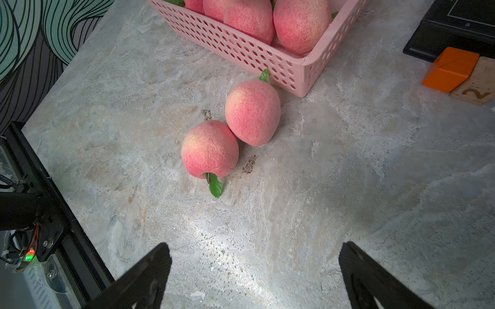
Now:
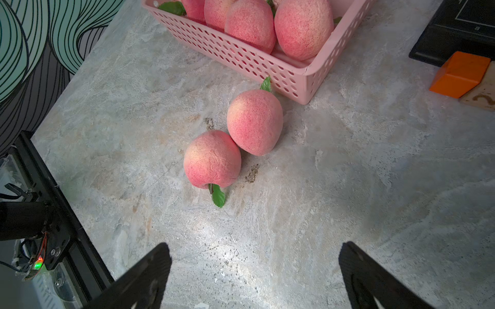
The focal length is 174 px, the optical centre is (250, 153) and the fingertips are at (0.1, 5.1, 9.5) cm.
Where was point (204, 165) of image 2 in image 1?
[202, 153]
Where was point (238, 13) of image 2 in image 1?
[238, 4]
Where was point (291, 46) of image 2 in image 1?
[290, 38]
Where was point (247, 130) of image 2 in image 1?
[245, 120]
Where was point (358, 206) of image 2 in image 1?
[352, 196]
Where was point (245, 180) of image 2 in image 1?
[242, 171]
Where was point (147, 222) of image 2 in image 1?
[142, 213]
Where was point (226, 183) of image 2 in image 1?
[223, 172]
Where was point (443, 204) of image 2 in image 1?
[433, 193]
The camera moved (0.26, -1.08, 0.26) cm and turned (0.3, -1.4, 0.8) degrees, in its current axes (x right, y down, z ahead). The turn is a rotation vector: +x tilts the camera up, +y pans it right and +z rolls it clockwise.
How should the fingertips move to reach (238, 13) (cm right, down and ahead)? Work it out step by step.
In image 1: (238, 4)
Lens distortion: small
Corrected for the turn = (238, 4) rotated by (-0.3, 1.4, -0.8) degrees = (240, 6)
Parallax in y = 6 - 13 = -7 px, too small to triangulate
Depth ≈ 22.7 cm
Right of the camera ≈ -1.6 cm
Down from the camera ≈ -17.0 cm
Offset = (right, down, depth) - fingertips = (-1.6, -17.0, 22.7) - (0.1, 5.1, 9.5) = (-1.7, -22.1, 13.2) cm
Would the fingertips close on that exact spot? no
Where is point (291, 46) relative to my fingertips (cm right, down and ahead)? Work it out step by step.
In image 1: (290, 38)
Lens distortion: small
Corrected for the turn = (290, 38) rotated by (-0.3, 1.4, -0.8) degrees = (293, 38)
Parallax in y = 38 - 46 = -8 px, too small to triangulate
Depth ≈ 23.0 cm
Right of the camera ≈ 5.5 cm
Down from the camera ≈ -13.2 cm
Offset = (right, down, depth) - fingertips = (5.5, -13.2, 23.0) - (0.1, 5.1, 9.5) = (5.4, -18.3, 13.5) cm
Would the fingertips close on that exact spot? no
